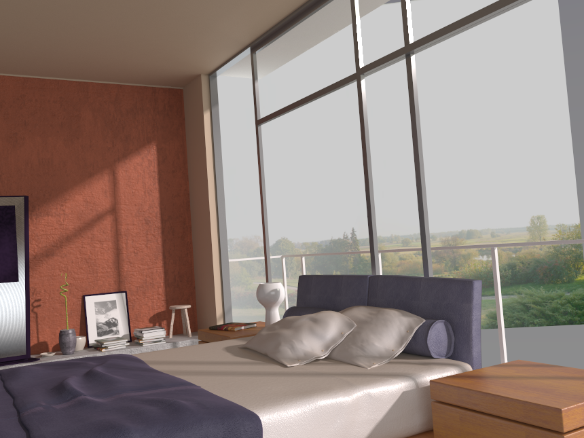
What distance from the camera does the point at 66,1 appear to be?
4594 millimetres

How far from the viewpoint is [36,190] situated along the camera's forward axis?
626 cm

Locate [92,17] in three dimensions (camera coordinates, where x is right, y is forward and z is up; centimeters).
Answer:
(-164, 492, 165)

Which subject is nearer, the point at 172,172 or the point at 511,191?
the point at 172,172

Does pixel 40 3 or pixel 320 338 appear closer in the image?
pixel 320 338

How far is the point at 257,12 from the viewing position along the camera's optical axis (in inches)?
199

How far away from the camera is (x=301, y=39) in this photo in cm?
579

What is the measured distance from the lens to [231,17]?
16.8 feet

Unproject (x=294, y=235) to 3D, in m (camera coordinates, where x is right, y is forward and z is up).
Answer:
(0.09, 23.59, -0.64)

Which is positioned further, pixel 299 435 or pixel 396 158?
pixel 396 158

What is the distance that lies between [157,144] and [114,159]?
530 millimetres

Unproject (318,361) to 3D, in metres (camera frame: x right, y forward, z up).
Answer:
(0.13, 3.10, -0.73)

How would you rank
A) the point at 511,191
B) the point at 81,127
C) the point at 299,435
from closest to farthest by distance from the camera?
the point at 299,435
the point at 81,127
the point at 511,191

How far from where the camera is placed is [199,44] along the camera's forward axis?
5733 mm

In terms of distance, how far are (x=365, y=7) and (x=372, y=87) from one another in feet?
61.2

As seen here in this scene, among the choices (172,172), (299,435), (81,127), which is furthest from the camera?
(172,172)

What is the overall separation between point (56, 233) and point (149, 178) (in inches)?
46.2

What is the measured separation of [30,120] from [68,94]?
500mm

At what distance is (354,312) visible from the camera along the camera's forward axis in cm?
337

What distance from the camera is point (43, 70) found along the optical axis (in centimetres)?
619

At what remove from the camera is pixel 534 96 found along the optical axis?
22320 millimetres

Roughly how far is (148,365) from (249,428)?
1323 mm

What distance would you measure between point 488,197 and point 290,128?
7.99m
